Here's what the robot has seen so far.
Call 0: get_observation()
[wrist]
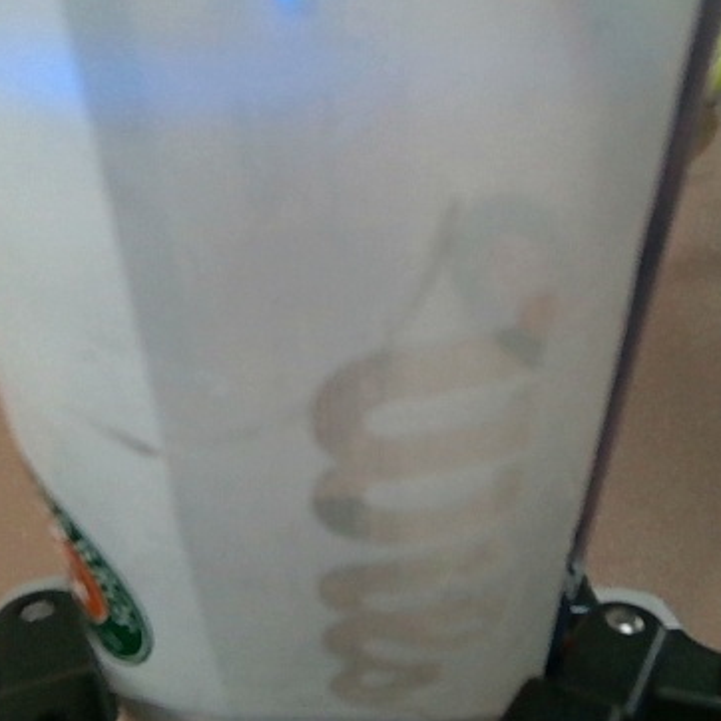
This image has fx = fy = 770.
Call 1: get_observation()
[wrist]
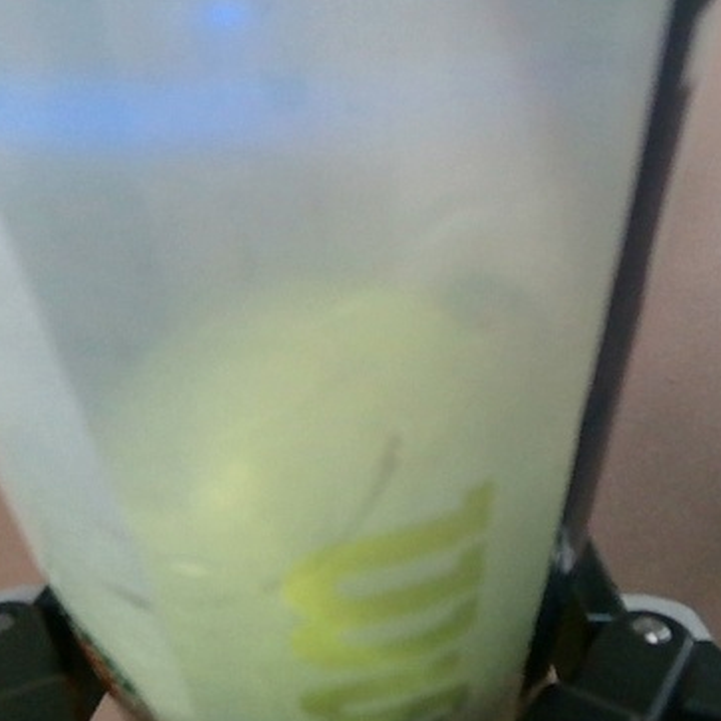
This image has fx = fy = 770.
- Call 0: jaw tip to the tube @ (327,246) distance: 12 cm
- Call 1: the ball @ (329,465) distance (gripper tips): 10 cm
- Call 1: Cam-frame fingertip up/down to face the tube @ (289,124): Up
